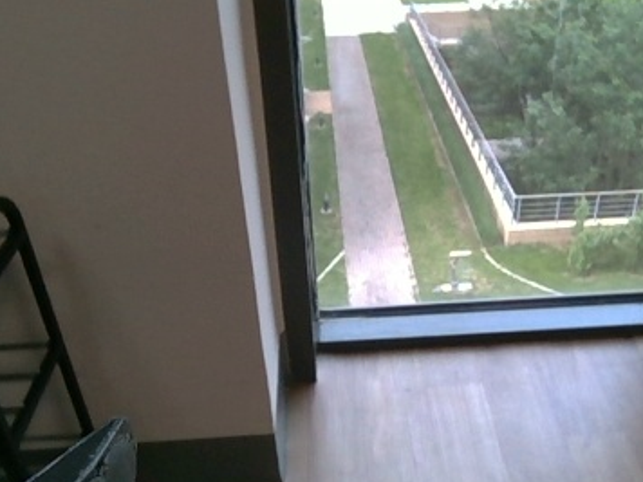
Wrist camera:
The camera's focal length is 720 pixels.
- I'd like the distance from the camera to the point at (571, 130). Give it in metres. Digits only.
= 1.141
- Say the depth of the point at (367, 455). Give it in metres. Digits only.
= 1.092
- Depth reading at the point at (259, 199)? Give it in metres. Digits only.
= 0.927
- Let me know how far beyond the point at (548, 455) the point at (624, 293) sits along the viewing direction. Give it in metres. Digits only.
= 0.243
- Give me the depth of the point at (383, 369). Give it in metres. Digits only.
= 1.260
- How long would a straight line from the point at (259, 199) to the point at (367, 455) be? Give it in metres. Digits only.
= 0.444
